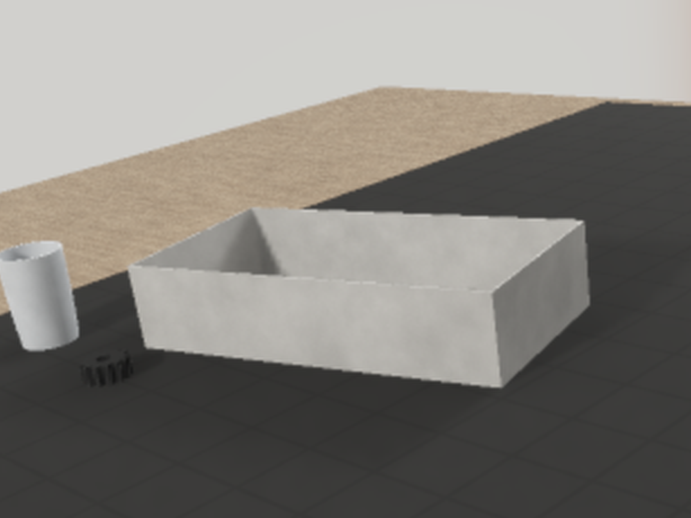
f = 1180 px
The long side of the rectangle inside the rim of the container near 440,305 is 11.4 in.
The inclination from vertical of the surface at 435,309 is 0°.
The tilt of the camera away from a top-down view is 73°.
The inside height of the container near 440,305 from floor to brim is 2.4 in.
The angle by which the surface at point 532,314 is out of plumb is 0°.
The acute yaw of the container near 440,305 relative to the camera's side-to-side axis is 33°.
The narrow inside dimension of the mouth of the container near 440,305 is 5.8 in.
